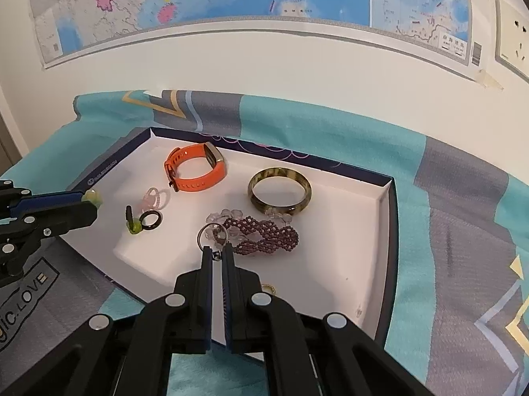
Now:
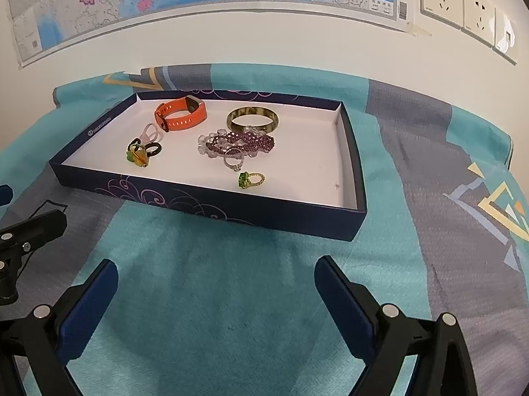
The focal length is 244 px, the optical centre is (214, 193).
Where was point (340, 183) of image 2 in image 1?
[364, 309]
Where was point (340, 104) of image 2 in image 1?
[391, 180]
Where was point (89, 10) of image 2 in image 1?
[107, 17]
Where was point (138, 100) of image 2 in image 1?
[153, 136]
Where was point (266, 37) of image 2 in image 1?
[310, 69]
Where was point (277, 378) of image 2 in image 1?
out of view
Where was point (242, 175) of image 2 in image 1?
hidden
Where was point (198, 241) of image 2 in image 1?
[182, 364]
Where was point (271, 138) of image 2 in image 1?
[295, 233]
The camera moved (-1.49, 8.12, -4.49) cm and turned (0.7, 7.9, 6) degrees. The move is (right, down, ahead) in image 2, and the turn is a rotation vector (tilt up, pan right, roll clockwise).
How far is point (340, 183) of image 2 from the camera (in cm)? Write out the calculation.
Same point in image 1: (364, 309)
Lens distortion: too large to triangulate
Depth ≈ 19.5 cm
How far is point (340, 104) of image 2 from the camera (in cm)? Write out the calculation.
Same point in image 1: (391, 180)
Lens distortion: too large to triangulate
Depth ≈ 25.0 cm
